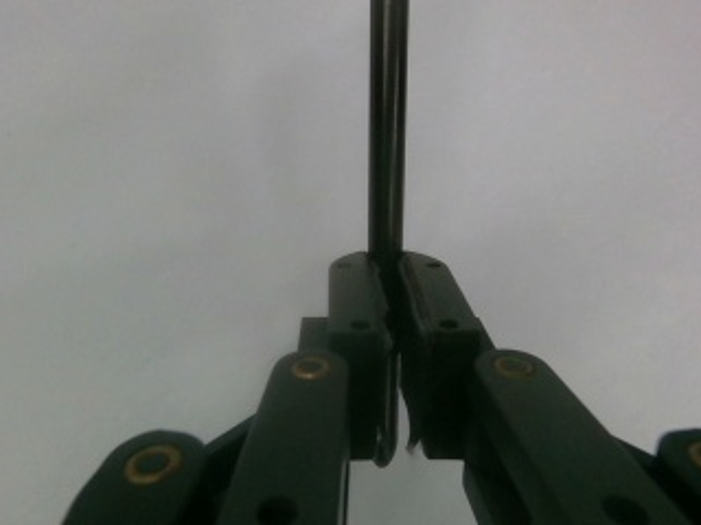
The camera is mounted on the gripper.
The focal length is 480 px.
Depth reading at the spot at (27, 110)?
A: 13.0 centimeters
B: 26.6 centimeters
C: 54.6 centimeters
A
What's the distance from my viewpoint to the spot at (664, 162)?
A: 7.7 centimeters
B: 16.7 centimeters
B
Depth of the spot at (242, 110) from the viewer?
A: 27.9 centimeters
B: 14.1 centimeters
B
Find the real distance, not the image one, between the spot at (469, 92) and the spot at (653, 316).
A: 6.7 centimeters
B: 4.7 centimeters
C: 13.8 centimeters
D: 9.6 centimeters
D
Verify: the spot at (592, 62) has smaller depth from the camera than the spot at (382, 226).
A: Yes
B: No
B
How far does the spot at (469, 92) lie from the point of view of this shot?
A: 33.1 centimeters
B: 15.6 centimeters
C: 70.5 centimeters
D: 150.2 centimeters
B
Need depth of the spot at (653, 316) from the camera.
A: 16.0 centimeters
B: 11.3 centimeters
A
